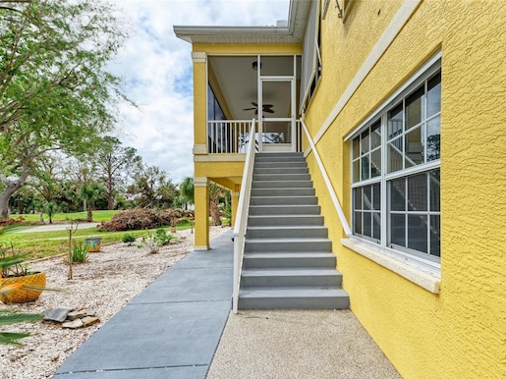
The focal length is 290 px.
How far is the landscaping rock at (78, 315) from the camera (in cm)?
358.2
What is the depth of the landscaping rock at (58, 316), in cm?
350.4
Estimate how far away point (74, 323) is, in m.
3.362
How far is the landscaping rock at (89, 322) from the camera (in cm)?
345.9
